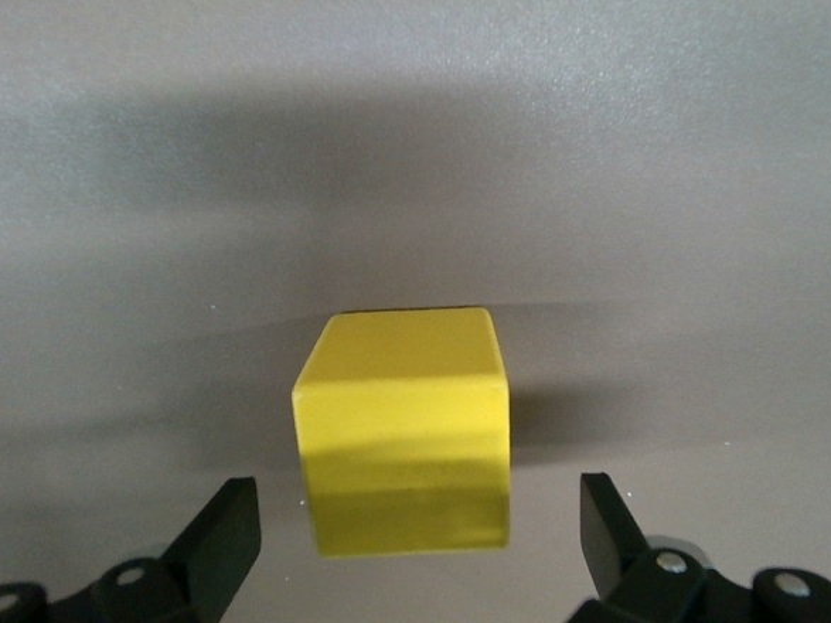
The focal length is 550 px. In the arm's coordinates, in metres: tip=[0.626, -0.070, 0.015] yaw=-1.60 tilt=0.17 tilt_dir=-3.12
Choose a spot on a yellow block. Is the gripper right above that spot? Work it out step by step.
Yellow block: at (401, 395)
Where the gripper would land: (422, 453)
Error right in the image ≈ -0.001 m
Error up in the image ≈ 0.048 m
Image right, in the arm's axes = (cos(yaw), sin(yaw)) = (cos(-1.60), sin(-1.60)) = (-0.029, -1.000)
Image up, in the arm's axes = (-sin(yaw), cos(yaw)) = (1.000, -0.029)
Move = error right × image right + error up × image up = -0.001 × (-0.029, -1.000) + 0.048 × (1.000, -0.029) = (0.048, 0.000) m
Target = tip + move = (0.626, -0.070) + (0.048, 0.000) = (0.674, -0.070) m
Distance to move = √(0.048² + 0.000²) = 0.048 m
Lined up (within 0.02 m)? 0.048 ≥ 0.02, so no
